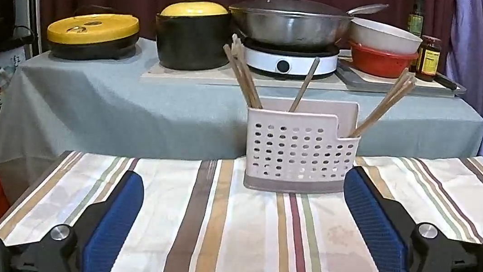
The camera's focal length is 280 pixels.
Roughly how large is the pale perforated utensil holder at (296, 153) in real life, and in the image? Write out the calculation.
Physical span ≈ 16.0 cm
Opposite edges: (299, 193), (305, 99)
Span in pixels = √((305 − 299)² + (193 − 99)²) = 94 px
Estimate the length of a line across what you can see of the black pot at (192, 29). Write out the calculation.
Physical span ≈ 19.7 cm
Opposite edges: (156, 32), (229, 32)
Span in pixels = 229 − 156 = 73 px
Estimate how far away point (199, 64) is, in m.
0.72
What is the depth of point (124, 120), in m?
0.61
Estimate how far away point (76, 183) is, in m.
0.42
